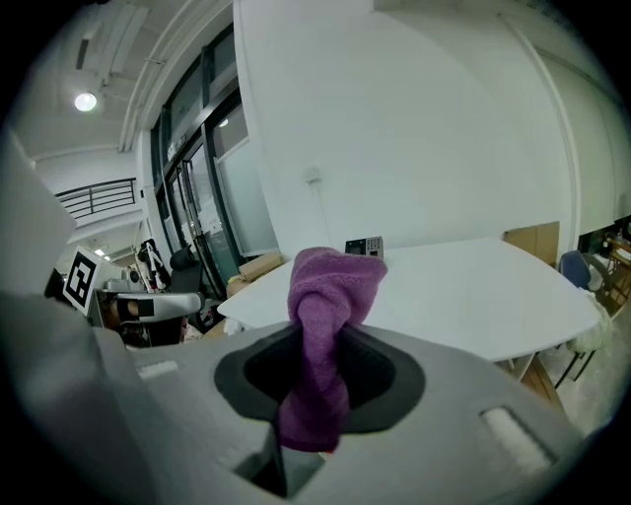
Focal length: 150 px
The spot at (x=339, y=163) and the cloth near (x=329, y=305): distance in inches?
33.4 in

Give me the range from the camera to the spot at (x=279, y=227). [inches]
39.3 in

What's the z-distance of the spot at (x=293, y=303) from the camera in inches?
4.1 in

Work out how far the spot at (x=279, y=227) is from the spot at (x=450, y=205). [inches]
40.6 in

